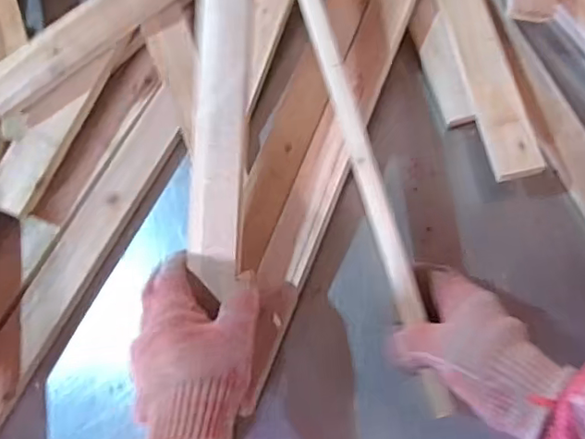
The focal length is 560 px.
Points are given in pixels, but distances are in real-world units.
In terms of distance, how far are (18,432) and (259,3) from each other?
0.427 metres

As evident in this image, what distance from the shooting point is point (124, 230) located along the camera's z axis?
543 millimetres

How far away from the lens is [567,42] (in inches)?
20.88

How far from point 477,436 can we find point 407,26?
37.3 cm

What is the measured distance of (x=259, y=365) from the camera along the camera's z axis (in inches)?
19.14

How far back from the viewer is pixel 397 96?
0.536 m

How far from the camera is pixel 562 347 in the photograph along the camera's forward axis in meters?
0.476

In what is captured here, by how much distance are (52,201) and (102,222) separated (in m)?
0.048

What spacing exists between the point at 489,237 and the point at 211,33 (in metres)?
0.303

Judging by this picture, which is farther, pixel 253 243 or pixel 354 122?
pixel 253 243

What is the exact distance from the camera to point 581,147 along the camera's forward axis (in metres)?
0.485

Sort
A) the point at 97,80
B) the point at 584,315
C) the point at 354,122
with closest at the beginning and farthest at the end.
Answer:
the point at 354,122
the point at 584,315
the point at 97,80

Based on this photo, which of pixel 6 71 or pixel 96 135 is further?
pixel 96 135

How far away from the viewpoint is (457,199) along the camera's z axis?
517 mm

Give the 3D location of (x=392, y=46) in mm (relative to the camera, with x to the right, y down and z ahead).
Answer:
(94, -162, 504)

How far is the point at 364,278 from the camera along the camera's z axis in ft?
1.673

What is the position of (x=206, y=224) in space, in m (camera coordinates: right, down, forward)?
(-0.065, 0.002, 0.457)

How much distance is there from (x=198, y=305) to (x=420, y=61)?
30.7 centimetres

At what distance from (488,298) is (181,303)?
229 millimetres

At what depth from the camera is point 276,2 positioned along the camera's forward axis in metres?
0.538

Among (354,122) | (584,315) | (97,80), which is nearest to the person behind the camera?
(354,122)

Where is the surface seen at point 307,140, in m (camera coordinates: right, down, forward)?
(0.015, -0.073, 0.509)

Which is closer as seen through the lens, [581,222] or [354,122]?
[354,122]
